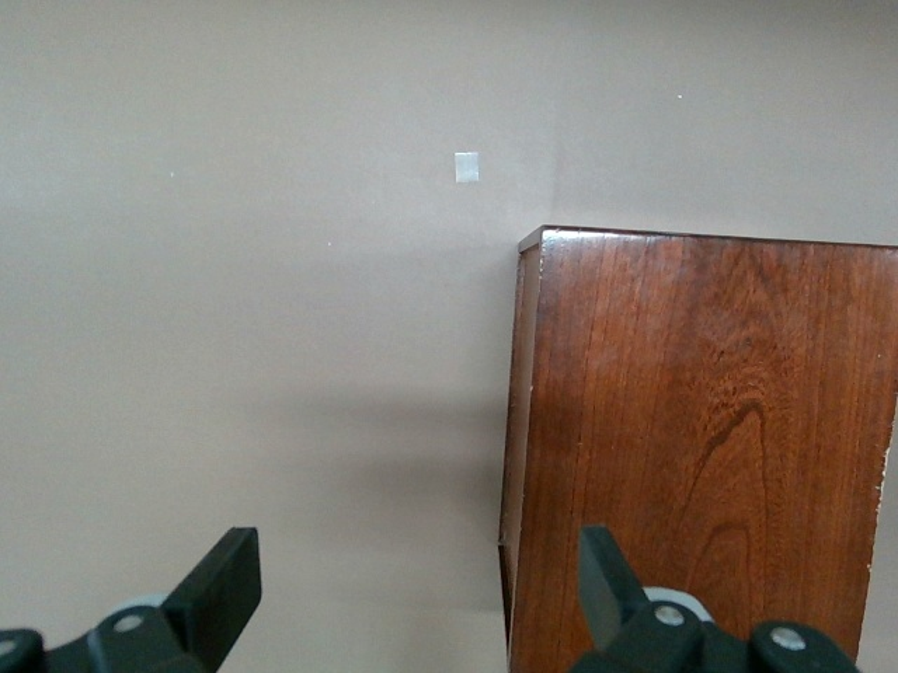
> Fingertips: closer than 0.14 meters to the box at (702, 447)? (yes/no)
No.
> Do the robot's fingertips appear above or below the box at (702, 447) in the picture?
Below.
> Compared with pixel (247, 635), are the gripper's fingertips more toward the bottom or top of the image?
Top.
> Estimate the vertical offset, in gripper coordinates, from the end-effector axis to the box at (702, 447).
0.032 meters down.
